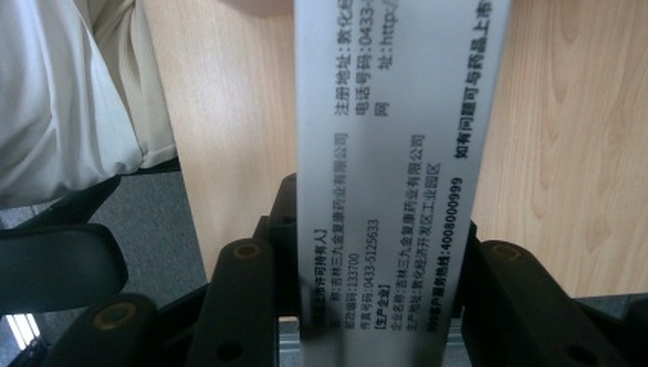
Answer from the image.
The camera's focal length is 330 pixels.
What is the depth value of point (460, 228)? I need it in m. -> 0.067m
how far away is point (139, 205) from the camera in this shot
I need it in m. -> 0.952m
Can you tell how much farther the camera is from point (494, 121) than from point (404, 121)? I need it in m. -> 0.241m
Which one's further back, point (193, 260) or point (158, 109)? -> point (193, 260)
